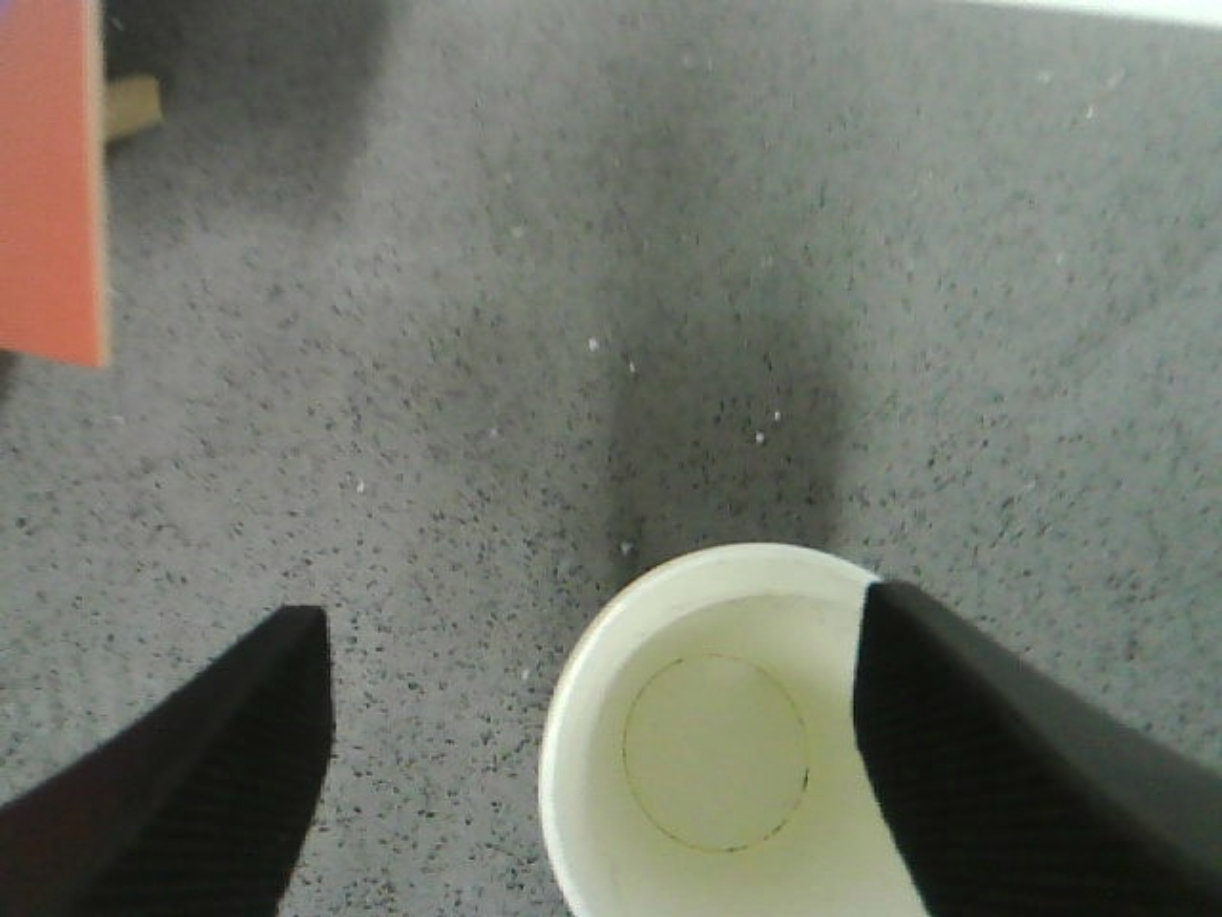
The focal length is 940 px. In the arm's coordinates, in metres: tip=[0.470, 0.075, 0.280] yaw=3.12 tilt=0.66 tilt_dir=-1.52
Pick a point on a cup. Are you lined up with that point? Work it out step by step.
Cup: pixel (707, 791)
Spot straight below the gripper: (602, 670)
Error right in the picture ≈ 0.031 m
Error up in the picture ≈ -0.033 m
Picture right, in the arm's axes = (cos(yaw), sin(yaw)) = (cos(3.12), sin(3.12)) = (-1.000, 0.022)
Picture up, in the arm's axes = (-sin(yaw), cos(yaw)) = (-0.022, -1.000)
Move = error right × picture right + error up × picture up = 0.031 × (-1.000, 0.022) + (-0.033) × (-0.022, -1.000) = (-0.030, 0.034) m
Target = tip + move = (0.470, 0.075) + (-0.030, 0.034) = (0.440, 0.109) m
Distance to move = √((-0.030)² + 0.034²) = 0.045 m
Lined up (within 0.02 m)? 0.045 ≥ 0.02, so no
